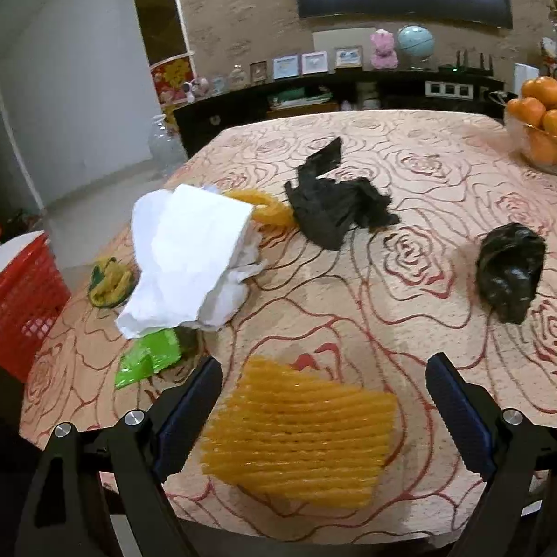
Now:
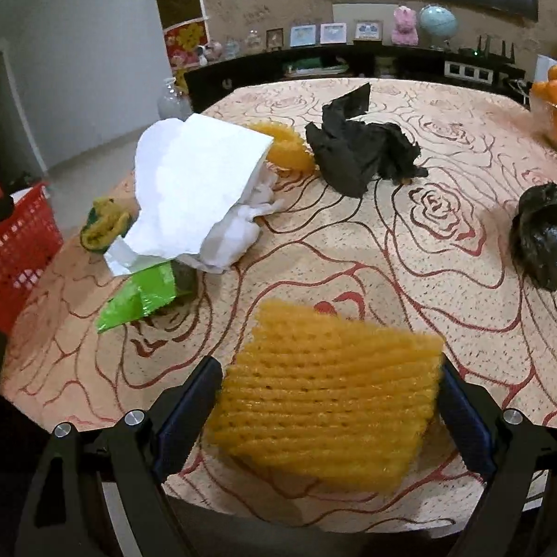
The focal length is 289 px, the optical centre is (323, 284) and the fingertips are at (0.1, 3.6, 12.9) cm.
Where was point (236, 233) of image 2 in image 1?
[227, 295]
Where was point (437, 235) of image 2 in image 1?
[408, 282]
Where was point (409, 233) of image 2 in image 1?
[382, 282]
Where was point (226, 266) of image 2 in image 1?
[222, 324]
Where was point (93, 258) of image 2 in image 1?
[101, 313]
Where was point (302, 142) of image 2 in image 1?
[280, 203]
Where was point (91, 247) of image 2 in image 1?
[98, 303]
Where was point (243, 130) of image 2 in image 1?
[226, 199]
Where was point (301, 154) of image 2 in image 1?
[281, 216]
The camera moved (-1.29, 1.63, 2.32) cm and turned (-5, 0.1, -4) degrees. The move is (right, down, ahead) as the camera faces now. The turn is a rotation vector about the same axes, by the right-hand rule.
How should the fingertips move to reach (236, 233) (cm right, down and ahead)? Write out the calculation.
In image 1: (227, 295)
Lens distortion: too large to triangulate
Depth ~ 15.6 cm
Right of the camera ~ -4.9 cm
Down from the camera ~ -2.9 cm
From the fingertips = (right, down, depth) - fingertips = (-4.9, -2.9, 15.6) - (0.1, 3.6, 12.9) = (-5.0, -6.5, 2.7) cm
If I closed now, would that point be between the fingertips? no
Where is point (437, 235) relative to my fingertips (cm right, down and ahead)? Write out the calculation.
In image 1: (408, 282)
Lens distortion: too large to triangulate
Depth ~ 17.0 cm
Right of the camera ~ 7.1 cm
Down from the camera ~ -3.0 cm
From the fingertips = (right, down, depth) - fingertips = (7.1, -3.0, 17.0) - (0.1, 3.6, 12.9) = (7.0, -6.6, 4.1) cm
If I closed now, would that point be between the fingertips? no
